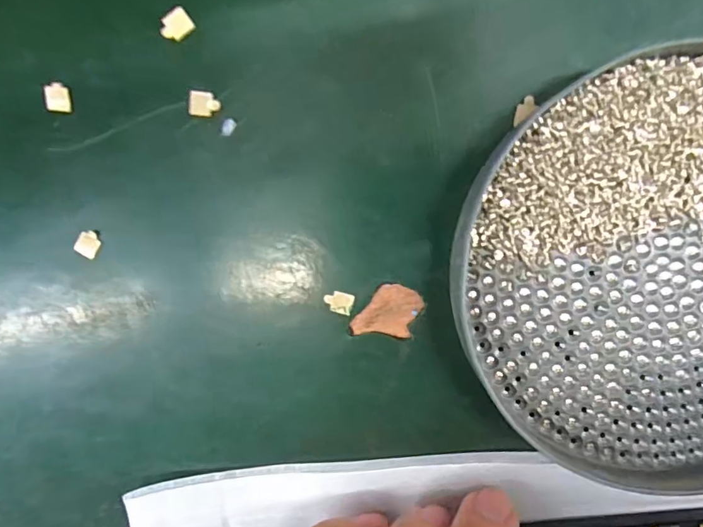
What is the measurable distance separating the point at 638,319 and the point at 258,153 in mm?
116

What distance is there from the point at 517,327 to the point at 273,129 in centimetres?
8.9

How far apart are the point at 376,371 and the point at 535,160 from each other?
7.4 cm

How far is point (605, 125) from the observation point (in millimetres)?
125

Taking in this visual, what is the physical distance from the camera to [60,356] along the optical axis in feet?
0.487

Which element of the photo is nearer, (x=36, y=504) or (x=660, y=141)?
(x=660, y=141)

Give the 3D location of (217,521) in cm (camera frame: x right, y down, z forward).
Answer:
(-4.2, 8.0, 14.8)

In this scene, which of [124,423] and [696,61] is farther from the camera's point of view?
[124,423]

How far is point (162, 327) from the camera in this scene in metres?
0.147

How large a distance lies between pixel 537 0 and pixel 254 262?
0.349 feet

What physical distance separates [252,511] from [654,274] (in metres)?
0.138

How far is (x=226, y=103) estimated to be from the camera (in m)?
0.140

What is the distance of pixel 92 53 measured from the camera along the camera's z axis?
142 millimetres

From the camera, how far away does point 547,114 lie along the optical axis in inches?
4.98

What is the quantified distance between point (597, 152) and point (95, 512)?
0.182 meters

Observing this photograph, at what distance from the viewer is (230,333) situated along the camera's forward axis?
0.480 feet

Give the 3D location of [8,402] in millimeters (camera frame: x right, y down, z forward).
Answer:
(-107, 43, 152)

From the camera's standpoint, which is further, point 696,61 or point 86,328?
point 86,328

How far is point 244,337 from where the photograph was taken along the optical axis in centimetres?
14.6

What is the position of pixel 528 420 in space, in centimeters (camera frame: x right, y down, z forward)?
(5.1, 4.5, 13.7)

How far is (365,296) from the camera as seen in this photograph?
143 millimetres
